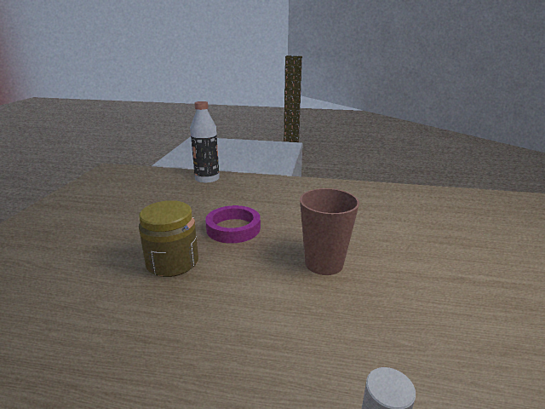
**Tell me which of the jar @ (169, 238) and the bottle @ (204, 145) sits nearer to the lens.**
The jar.

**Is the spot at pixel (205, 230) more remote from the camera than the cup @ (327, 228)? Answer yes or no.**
Yes.

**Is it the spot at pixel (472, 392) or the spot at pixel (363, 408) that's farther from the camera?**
The spot at pixel (472, 392).

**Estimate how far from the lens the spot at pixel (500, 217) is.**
73.9 centimeters.

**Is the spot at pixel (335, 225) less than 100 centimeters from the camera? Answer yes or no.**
Yes.

